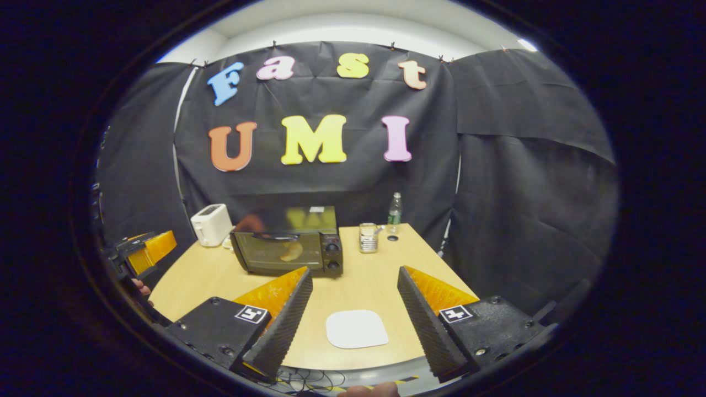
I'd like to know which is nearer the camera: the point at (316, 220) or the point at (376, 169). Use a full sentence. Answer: Of the point at (316, 220) and the point at (376, 169), nearest the camera position is the point at (316, 220).
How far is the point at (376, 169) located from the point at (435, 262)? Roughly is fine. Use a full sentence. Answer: From the point at (376, 169) to the point at (435, 262) it is 649 mm.
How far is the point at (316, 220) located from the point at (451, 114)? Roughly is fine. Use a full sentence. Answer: The distance separating the point at (316, 220) and the point at (451, 114) is roughly 1174 mm.
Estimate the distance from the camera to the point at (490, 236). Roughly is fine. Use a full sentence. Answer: From the viewpoint of this photo, the point at (490, 236) is 791 mm away.
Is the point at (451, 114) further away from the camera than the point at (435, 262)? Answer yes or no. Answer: yes
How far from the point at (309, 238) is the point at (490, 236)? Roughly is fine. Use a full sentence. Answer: A string stretched from the point at (490, 236) to the point at (309, 238) would measure 981 mm.
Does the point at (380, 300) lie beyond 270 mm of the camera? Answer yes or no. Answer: yes
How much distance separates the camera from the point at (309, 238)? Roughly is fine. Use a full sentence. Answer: The point at (309, 238) has a depth from the camera of 494 mm.
